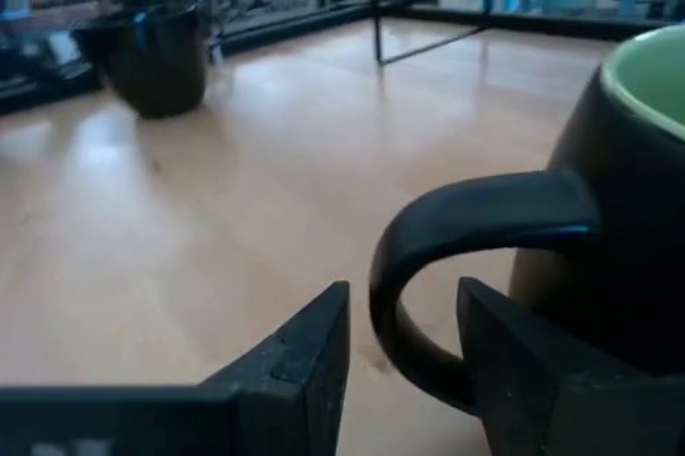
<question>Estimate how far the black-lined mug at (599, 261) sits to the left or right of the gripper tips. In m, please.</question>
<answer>Right 0.034 meters.</answer>
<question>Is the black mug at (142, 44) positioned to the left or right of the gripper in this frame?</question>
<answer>Left.</answer>
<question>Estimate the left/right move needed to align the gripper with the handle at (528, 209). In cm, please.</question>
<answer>Right 2.1 centimeters.</answer>
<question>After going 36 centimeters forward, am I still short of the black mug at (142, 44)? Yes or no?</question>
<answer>No.</answer>
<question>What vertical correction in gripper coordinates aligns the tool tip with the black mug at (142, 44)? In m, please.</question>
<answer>Up 0.081 meters.</answer>
